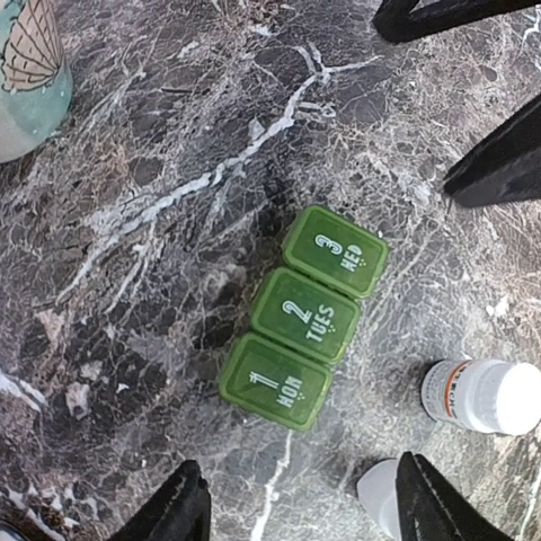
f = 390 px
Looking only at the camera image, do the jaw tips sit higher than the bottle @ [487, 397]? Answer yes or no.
No
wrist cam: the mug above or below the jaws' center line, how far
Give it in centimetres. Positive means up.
11.2
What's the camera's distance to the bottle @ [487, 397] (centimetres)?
13.3
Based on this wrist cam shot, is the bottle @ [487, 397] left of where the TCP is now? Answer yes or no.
No
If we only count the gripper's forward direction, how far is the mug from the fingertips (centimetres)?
6.9
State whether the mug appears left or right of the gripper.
left
